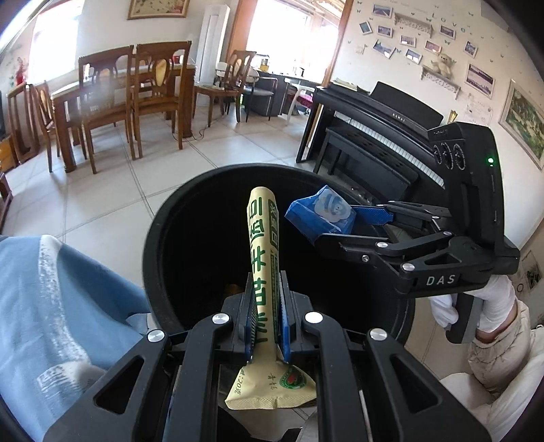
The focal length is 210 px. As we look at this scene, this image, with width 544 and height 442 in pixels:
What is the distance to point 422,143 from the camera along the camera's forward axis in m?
0.980

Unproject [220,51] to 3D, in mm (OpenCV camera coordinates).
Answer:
(-743, -2782, 2394)

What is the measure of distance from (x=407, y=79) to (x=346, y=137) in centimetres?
75.2

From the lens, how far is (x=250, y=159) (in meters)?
1.813

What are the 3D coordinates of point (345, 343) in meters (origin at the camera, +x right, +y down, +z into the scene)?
(0.027, 0.040, 0.062)

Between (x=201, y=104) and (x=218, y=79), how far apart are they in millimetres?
478

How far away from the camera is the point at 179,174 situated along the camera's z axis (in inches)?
57.16

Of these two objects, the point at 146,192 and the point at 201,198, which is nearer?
the point at 201,198

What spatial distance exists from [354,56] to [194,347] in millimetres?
2167

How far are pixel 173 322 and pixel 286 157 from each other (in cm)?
203.3

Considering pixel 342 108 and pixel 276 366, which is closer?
pixel 276 366

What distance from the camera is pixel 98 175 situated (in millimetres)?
1251

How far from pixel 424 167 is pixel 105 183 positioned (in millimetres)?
2313

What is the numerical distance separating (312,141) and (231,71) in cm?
151.4

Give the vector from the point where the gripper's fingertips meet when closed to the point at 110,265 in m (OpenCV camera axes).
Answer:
(-0.788, 0.151, 0.701)

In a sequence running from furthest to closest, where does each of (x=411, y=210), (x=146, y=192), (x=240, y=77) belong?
(x=240, y=77) > (x=146, y=192) > (x=411, y=210)

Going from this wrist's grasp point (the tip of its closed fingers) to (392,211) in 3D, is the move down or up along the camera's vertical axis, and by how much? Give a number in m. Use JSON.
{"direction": "up", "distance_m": 0.048}

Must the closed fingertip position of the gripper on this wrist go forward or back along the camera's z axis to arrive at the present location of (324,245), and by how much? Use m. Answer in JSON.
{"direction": "forward", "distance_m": 0.028}

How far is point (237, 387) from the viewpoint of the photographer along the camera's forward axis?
80mm

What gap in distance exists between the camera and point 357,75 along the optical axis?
1.373 metres

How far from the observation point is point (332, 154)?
5.599 feet

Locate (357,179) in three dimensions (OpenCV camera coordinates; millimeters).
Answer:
(750, -412, 1624)

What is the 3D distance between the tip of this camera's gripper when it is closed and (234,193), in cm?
14.4

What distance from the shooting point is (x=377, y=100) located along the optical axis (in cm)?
120.2

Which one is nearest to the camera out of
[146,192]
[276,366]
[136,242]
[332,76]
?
[276,366]

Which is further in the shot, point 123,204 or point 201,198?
point 123,204

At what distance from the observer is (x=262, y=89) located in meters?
2.433
